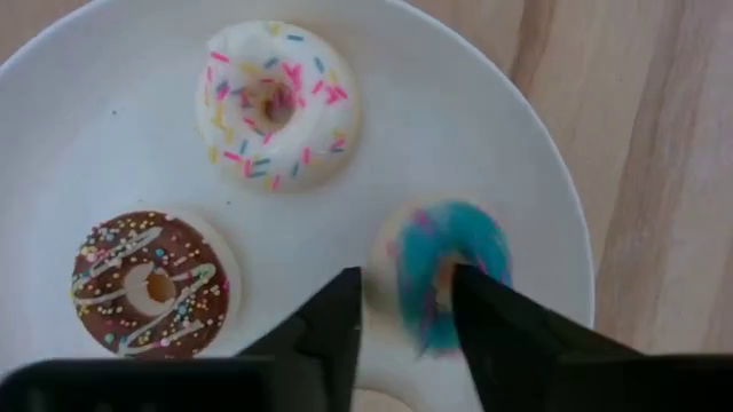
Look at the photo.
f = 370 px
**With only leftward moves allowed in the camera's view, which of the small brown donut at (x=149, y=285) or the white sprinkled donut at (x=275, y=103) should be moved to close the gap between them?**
the white sprinkled donut

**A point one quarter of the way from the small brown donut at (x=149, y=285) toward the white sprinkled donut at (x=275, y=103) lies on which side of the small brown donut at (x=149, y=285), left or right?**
right

